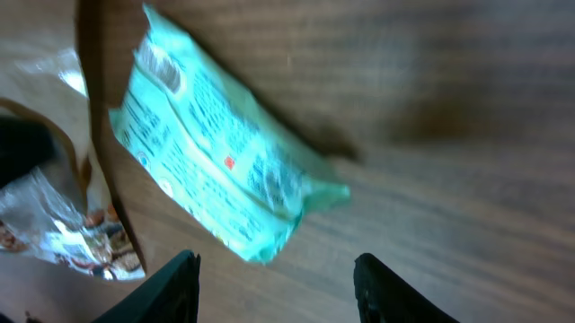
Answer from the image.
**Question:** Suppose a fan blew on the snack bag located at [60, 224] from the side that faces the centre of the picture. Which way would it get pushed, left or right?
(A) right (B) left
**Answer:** (B) left

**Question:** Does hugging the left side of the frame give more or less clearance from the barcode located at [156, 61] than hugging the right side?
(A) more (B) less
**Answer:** (B) less

